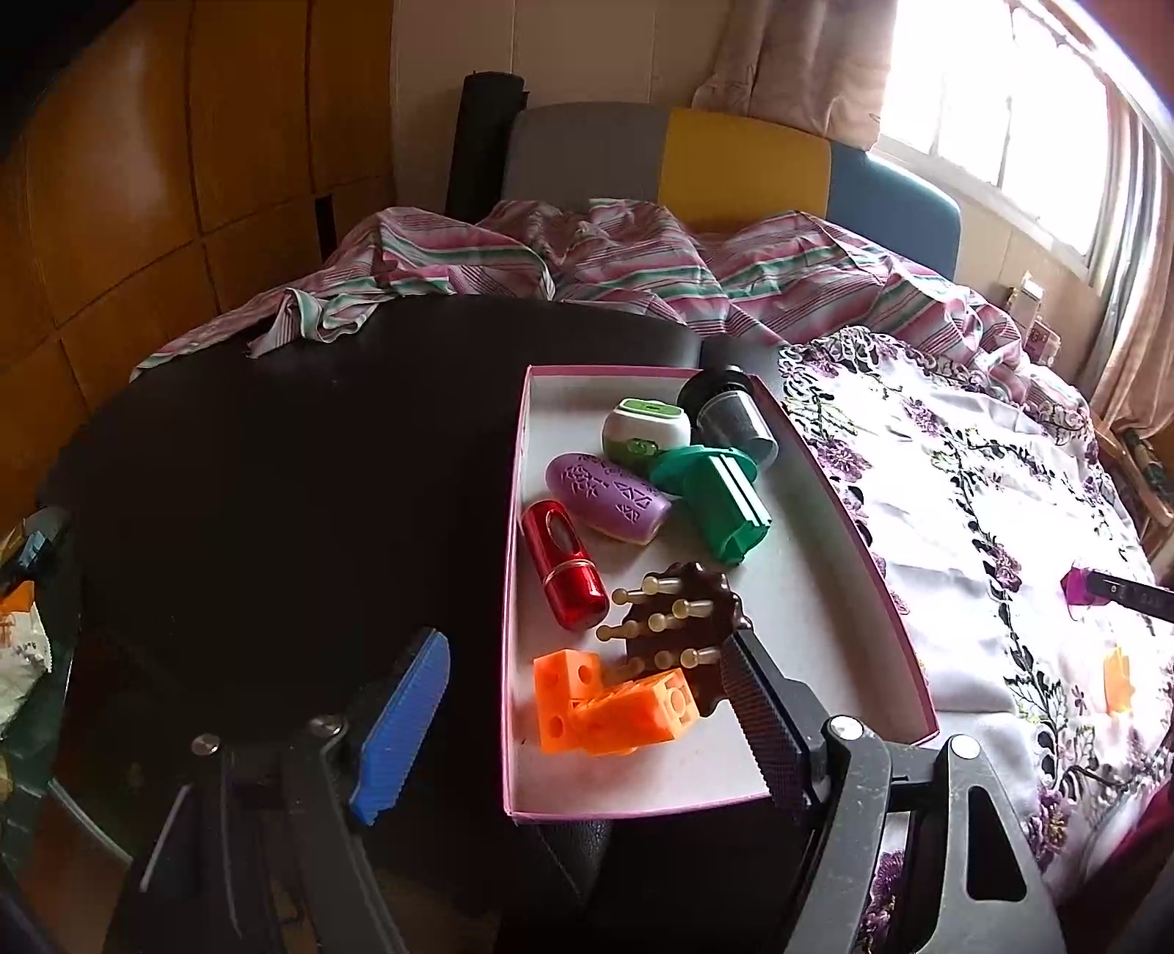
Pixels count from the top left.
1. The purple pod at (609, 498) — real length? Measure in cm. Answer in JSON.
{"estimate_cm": 7.2}
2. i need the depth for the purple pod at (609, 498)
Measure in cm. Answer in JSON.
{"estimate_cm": 23.8}
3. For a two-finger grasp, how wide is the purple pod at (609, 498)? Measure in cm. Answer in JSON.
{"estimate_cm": 3.7}
